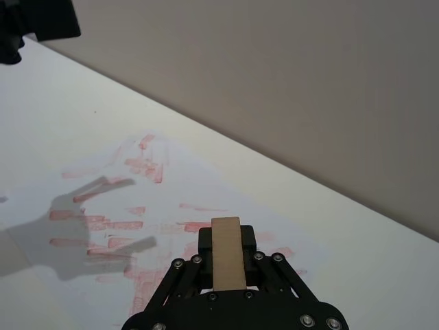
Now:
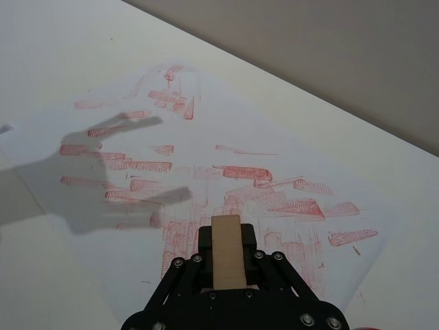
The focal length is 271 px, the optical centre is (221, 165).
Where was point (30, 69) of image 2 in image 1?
[24, 143]
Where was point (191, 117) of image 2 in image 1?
[160, 181]
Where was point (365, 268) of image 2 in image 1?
hidden
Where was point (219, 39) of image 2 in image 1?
[186, 109]
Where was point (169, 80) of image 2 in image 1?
[142, 149]
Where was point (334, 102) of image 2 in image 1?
[280, 160]
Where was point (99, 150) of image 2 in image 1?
[83, 213]
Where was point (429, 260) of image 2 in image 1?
[347, 291]
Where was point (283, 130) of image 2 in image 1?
[236, 188]
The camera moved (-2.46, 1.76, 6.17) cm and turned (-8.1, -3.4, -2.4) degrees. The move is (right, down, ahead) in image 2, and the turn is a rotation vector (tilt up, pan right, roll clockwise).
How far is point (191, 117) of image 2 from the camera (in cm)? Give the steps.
In image 1: (160, 181)
Lens distortion: small
Without the rotation = (160, 181) rotated by (8.1, 3.4, 2.4) degrees = (177, 140)
Parallax in y = 140 - 117 = 23 px
Pixels from centre = 140 - 165 = -25 px
Depth = (focal length * move down - pixels from centre * move ahead) / parallax = (271 * 1.76 - (-25) * 6.17) / 23 = (476.96 - (-154.25)) / 23 = 631.21 / 23 = 27.4 cm
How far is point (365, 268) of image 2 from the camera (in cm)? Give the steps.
In image 1: hidden, so can't triangulate
Depth ≈ 19.1 cm
